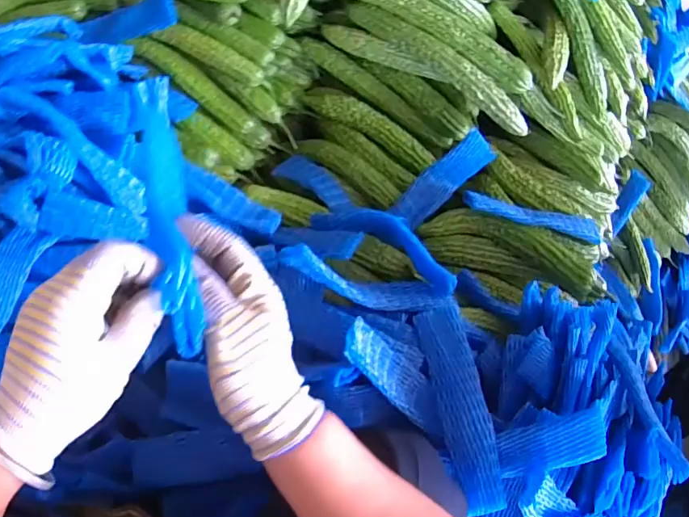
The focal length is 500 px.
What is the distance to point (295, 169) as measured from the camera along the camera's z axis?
77.1 cm

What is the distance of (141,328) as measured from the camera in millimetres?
257

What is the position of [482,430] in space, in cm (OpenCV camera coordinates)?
(15.7, 17.3, 49.5)

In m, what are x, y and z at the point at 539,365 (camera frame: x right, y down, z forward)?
(0.237, 0.117, 0.545)

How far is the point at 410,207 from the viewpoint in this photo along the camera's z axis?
2.419ft

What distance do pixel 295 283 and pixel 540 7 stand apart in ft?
2.071

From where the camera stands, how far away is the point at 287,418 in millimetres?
302

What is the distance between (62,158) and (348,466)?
42.5cm

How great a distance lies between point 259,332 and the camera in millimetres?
296

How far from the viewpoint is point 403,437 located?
404mm

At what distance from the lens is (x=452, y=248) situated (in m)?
0.740

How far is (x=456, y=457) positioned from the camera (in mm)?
490

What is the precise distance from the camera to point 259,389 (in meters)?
0.291

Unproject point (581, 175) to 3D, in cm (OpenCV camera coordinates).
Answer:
(41.1, -13.4, 76.1)

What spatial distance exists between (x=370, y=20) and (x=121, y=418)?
669 millimetres

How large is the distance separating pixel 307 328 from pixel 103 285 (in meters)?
0.371
